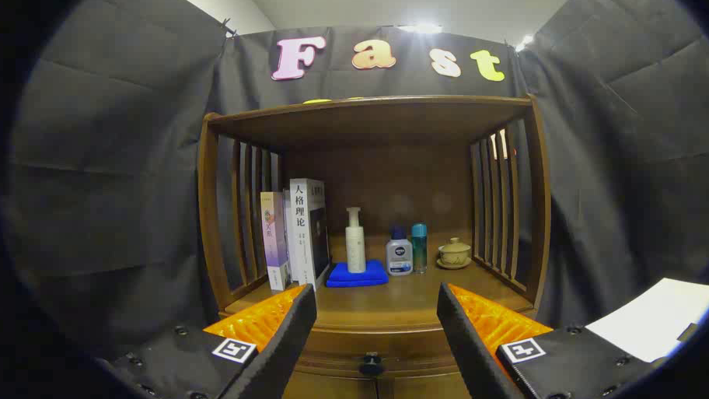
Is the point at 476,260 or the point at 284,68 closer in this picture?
the point at 476,260

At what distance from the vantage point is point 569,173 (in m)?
0.823

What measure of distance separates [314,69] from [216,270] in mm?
1310

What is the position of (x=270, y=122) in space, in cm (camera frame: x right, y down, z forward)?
(-14.7, -14.9, 40.6)

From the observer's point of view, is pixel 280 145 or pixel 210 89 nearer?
pixel 280 145

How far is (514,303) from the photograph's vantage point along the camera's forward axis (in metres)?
0.334

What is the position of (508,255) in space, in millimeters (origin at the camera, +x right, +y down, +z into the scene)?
(323, 143, 459)

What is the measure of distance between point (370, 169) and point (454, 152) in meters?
0.237

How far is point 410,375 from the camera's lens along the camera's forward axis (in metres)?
0.316

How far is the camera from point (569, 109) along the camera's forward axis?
0.840m

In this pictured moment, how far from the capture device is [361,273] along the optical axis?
534 mm

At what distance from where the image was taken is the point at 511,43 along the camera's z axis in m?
1.326

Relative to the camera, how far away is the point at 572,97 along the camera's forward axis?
801 millimetres

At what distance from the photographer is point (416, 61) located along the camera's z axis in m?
1.239

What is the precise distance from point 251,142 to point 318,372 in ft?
1.796

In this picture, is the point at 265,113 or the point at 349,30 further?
the point at 349,30

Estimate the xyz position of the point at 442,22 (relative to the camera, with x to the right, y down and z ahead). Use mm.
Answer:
(778, -1916, 1725)

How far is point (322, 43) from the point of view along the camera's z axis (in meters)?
1.276

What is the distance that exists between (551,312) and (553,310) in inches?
0.48

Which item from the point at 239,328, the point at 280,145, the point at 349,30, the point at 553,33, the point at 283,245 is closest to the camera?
the point at 239,328

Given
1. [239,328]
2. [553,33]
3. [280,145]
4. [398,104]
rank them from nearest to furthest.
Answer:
1. [239,328]
2. [398,104]
3. [280,145]
4. [553,33]

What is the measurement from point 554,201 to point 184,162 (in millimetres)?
1544

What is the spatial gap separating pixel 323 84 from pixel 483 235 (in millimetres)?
1163
